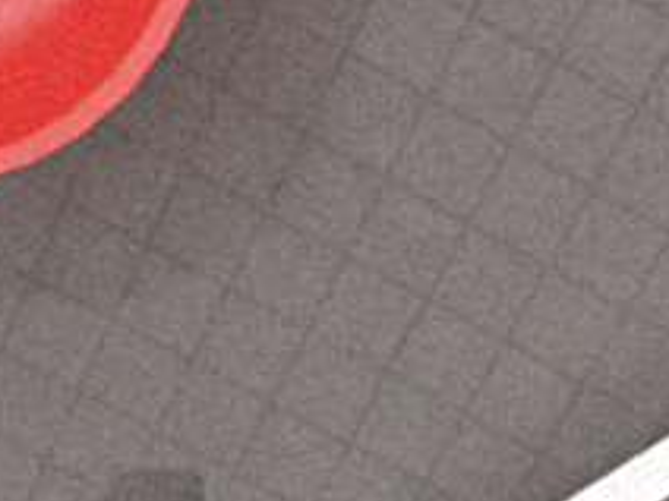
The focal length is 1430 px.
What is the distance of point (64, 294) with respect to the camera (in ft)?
0.86

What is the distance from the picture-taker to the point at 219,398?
261 millimetres

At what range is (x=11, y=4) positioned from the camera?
246 millimetres

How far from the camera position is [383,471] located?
258 mm
